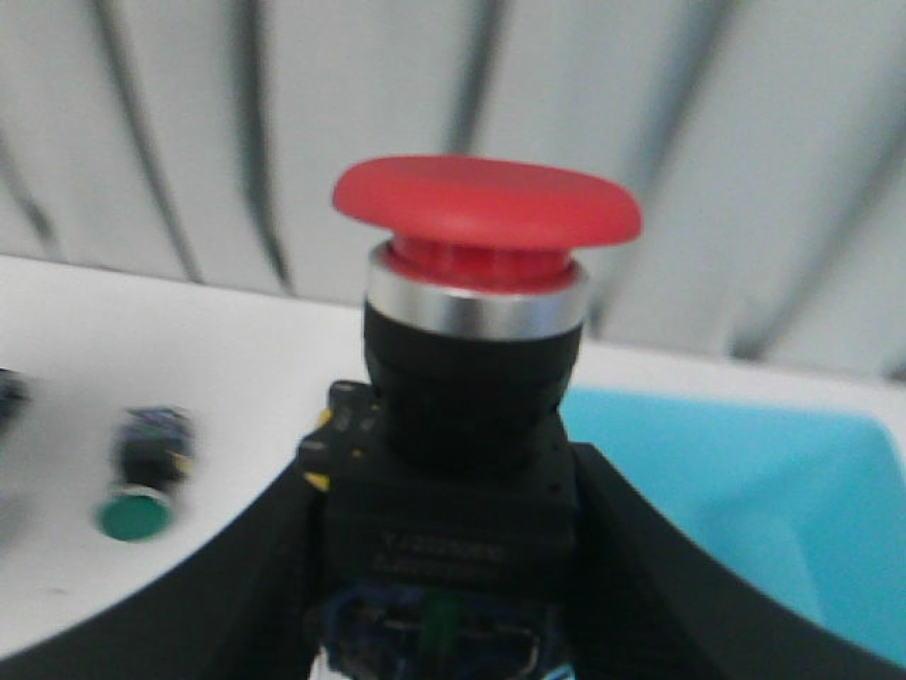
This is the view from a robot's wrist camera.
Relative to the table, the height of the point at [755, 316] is 43 mm.
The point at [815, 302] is 73 mm above the table.
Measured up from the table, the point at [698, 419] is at 95 mm.
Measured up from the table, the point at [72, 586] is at 0 mm.
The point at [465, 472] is 304 mm above the table.
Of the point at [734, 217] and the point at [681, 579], the point at [681, 579] is higher.
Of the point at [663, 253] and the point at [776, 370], the point at [663, 253] is higher.
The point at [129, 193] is 90 mm above the table.
